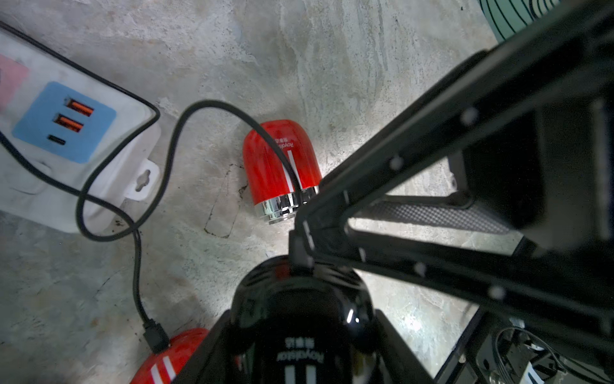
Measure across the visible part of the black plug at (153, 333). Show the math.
Actual size ≈ 1.9 cm
Opposite edges: (147, 321), (163, 350)
Size in pixels = √((163 - 147)² + (350 - 321)²) = 33 px
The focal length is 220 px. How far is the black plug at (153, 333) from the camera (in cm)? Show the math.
Distance from the camera = focal length · actual size / size in pixels = 220 · 1.9 / 33 = 12.7 cm
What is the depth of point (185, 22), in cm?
17.7
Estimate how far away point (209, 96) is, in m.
0.176
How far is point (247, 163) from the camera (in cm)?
15.9
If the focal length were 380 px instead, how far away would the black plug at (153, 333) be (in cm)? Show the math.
Distance from the camera = focal length · actual size / size in pixels = 380 · 1.9 / 33 = 21.9 cm
